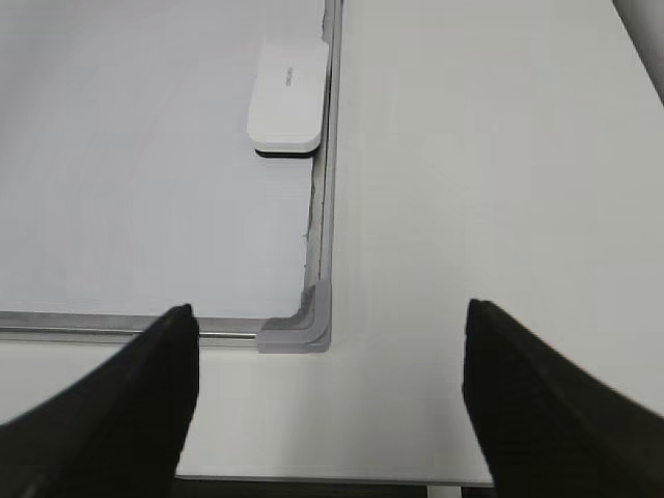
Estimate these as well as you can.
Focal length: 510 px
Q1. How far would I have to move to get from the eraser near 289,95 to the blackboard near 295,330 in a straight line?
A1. Looks like 0.217 meters.

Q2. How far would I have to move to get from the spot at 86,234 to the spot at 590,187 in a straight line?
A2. Looks like 0.391 meters.

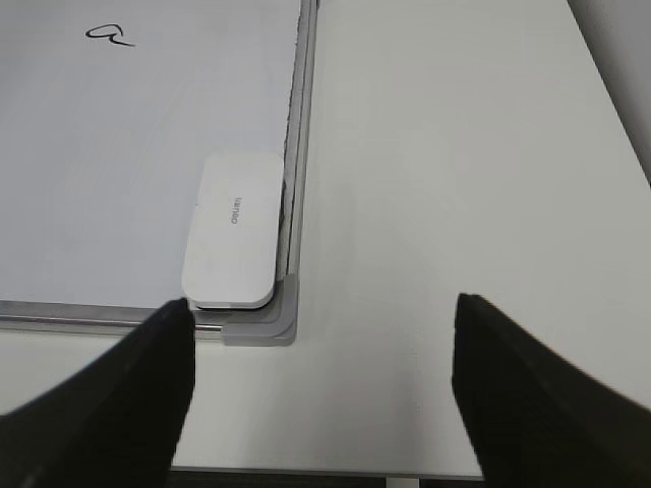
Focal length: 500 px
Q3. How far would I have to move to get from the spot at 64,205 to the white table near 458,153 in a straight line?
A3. Looks like 0.325 meters.

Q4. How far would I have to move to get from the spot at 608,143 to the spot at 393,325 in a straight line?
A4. Looks like 0.267 meters.

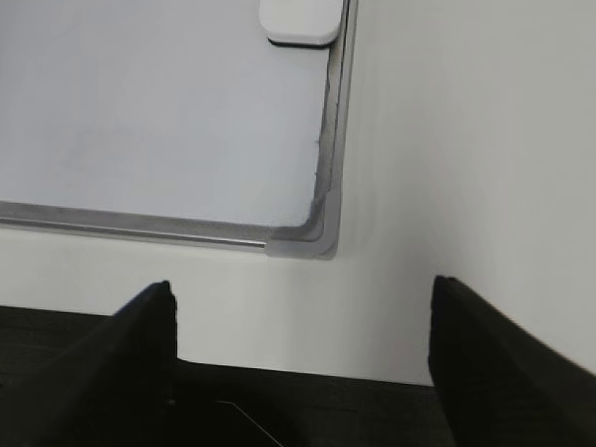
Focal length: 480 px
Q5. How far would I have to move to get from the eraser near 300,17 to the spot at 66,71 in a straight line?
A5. Looks like 0.191 meters.

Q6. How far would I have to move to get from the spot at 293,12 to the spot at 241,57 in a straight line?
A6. Looks like 0.055 meters.

